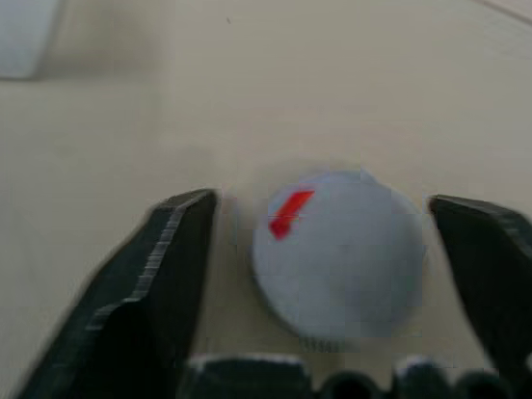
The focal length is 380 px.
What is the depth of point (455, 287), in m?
0.088
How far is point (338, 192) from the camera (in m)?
0.102
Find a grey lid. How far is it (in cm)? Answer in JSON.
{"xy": [337, 259], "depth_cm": 9.4}
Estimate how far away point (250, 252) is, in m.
0.109
